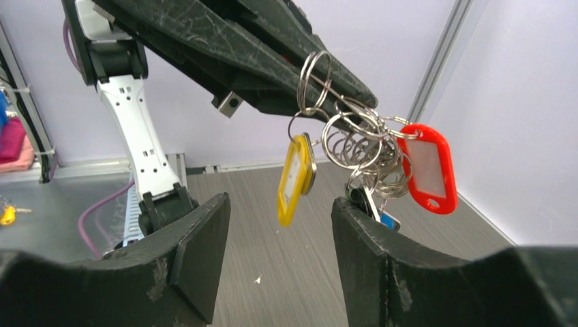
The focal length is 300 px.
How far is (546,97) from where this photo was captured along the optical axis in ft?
2.065

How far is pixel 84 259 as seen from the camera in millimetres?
516

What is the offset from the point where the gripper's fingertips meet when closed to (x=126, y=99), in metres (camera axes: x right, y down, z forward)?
(-0.243, -0.122, 0.304)

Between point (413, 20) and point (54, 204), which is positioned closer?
point (54, 204)

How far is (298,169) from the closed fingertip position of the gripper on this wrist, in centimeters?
3.1

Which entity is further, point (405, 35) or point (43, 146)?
point (405, 35)

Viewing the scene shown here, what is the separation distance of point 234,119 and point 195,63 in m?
0.633

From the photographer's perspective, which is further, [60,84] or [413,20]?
[413,20]

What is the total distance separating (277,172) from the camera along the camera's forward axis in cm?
79.2

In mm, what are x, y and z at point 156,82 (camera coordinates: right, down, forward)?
(-291, -190, 661)

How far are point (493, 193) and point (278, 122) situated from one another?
594 millimetres

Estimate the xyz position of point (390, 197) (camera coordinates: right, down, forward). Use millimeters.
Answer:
(50, 14, 140)

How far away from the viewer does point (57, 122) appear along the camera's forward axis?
0.643 metres

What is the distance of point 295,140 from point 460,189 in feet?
2.880

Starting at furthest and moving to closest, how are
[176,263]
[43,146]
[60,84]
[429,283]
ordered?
1. [43,146]
2. [60,84]
3. [176,263]
4. [429,283]

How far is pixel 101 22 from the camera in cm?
38.5

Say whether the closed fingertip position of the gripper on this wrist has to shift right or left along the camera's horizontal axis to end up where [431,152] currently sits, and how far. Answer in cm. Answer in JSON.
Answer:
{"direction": "right", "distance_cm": 6.0}

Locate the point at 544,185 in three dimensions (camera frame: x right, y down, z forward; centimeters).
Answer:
(57.4, 4.1, 64.5)

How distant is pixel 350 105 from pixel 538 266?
0.095m

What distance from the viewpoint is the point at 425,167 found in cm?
12.1

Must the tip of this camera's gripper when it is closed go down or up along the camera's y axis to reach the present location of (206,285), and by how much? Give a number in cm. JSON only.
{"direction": "down", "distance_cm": 2.5}

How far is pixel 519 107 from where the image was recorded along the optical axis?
680 millimetres

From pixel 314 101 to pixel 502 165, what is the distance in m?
0.802

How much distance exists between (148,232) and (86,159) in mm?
391

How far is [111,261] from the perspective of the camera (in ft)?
0.216

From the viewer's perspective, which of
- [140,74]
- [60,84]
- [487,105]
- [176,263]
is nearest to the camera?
[176,263]

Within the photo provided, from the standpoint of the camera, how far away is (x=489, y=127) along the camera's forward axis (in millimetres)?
750
